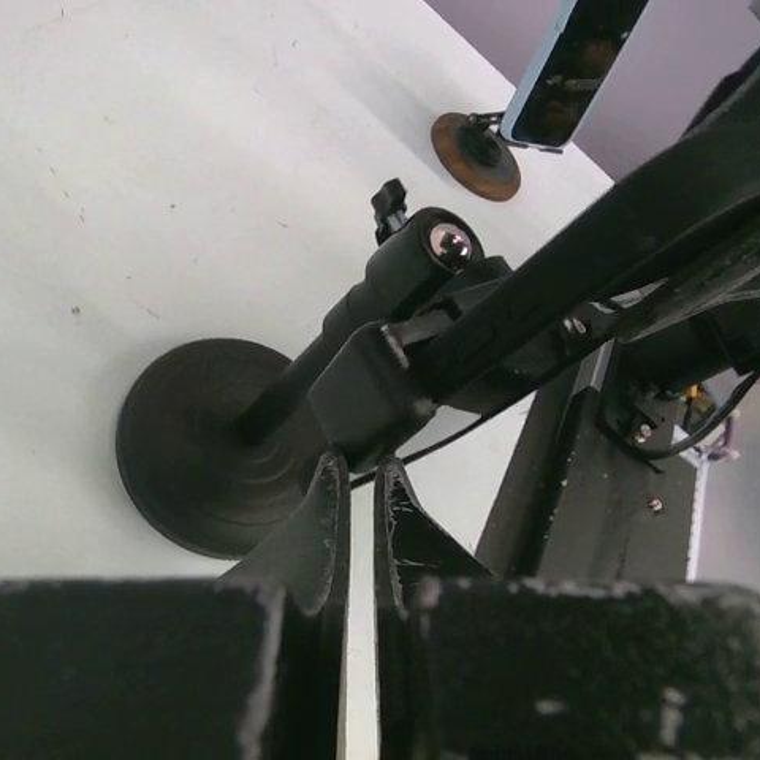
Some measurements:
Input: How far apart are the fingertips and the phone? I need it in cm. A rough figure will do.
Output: 42
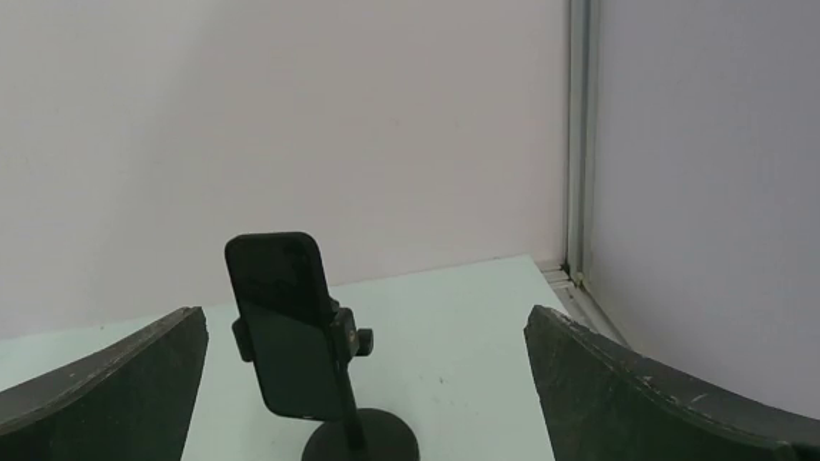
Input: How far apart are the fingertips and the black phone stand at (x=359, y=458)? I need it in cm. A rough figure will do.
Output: 38
